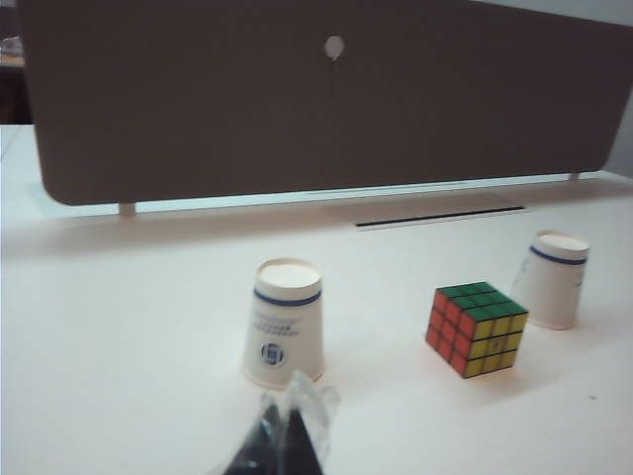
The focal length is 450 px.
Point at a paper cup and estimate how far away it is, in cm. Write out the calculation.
Location: (548, 282)
Edges: (540, 324), (556, 232)
Span in pixels = √((556 − 540)² + (324 − 232)²) = 93 px
True span ≈ 10.0 cm
Depth = focal length × true span ÷ span in pixels = 450 × 10.0 ÷ 93 = 48.4 cm
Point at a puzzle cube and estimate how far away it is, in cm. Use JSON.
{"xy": [476, 322], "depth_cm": 36.2}
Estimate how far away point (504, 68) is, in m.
0.844
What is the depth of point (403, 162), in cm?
83.2
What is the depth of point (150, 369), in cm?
36.3
